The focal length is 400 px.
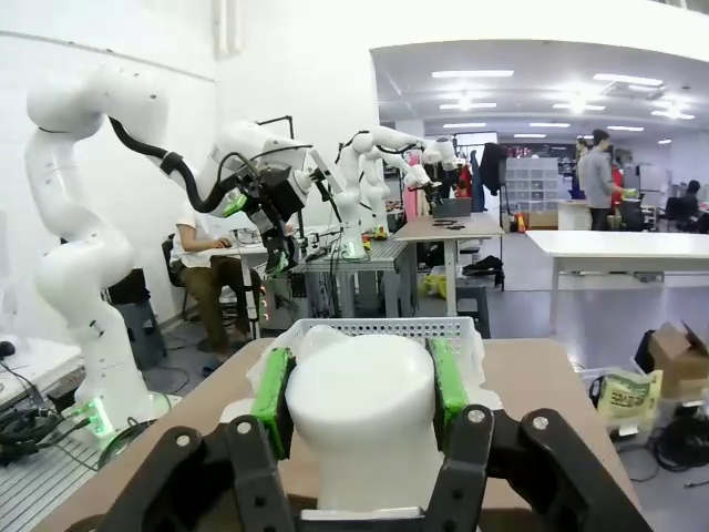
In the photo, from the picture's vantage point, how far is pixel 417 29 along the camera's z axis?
3.518 m

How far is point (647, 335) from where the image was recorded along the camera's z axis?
1652 mm

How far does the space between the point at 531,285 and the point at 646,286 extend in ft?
4.263

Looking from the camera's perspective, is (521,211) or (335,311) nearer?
(335,311)

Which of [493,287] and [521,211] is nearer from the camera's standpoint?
[493,287]

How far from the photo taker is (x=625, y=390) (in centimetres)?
132.3

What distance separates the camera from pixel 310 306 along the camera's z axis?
2.418 meters

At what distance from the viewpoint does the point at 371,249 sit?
2.425 m

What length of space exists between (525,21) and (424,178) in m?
2.614

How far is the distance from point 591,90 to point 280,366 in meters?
6.379

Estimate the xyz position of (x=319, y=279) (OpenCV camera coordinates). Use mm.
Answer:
(-209, 23, 2351)

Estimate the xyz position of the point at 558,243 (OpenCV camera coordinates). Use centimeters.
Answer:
(85.6, -13.7, 153.9)

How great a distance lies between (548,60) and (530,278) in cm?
262.5

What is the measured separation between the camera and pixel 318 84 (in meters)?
3.798

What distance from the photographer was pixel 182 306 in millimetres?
3700

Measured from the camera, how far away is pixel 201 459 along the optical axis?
10.4cm

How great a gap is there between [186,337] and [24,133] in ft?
7.185

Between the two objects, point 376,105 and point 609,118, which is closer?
point 376,105

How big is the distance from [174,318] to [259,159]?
343.3 cm

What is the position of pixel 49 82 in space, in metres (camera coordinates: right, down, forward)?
(-0.569, -0.360, 0.525)

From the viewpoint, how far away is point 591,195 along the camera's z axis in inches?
165.94

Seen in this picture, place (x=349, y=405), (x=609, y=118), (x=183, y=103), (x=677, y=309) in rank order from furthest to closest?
1. (x=609, y=118)
2. (x=183, y=103)
3. (x=677, y=309)
4. (x=349, y=405)

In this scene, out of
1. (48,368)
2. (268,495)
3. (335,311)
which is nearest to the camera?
(268,495)
